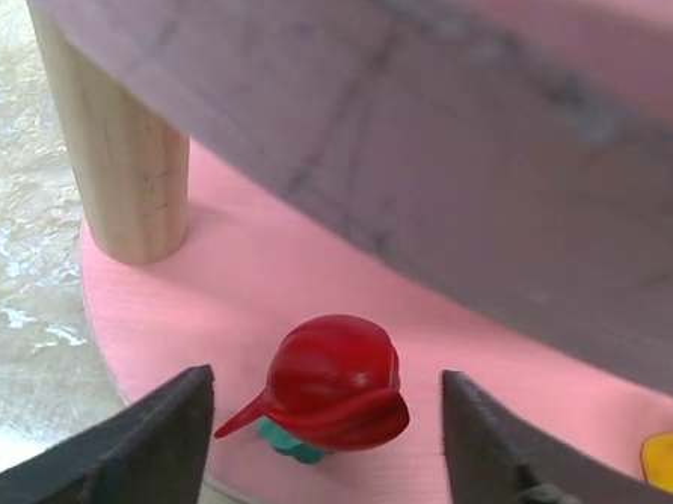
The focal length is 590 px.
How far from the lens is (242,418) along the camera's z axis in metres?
0.153

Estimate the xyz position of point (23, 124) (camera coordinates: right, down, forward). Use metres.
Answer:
(-0.118, -0.048, 0.228)

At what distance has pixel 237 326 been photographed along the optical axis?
182 millimetres

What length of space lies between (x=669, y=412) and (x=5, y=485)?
21.1 cm

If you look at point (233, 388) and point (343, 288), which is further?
point (343, 288)

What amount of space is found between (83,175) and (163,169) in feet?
0.068

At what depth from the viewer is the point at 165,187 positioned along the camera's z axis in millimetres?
152

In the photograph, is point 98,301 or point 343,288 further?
point 343,288

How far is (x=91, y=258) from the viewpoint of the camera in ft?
0.596

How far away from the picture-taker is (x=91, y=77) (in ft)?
0.371

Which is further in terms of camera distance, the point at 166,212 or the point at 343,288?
the point at 343,288

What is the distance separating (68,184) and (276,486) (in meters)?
0.136

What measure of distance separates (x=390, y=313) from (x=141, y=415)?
4.07 inches

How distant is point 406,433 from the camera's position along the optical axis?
0.180m

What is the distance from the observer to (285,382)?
0.135m

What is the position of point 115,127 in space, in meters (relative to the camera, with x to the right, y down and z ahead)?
(-0.046, -0.026, 0.125)

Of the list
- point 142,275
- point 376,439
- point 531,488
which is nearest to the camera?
point 531,488

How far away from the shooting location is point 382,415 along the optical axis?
13.0cm

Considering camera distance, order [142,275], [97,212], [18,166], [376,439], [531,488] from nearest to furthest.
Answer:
[531,488] < [376,439] < [97,212] < [142,275] < [18,166]

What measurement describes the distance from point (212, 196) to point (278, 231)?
25mm

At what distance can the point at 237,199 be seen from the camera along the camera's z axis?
0.662ft

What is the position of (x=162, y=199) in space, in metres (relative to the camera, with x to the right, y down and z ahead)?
(-0.045, -0.013, 0.156)

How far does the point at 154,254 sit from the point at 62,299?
0.047m
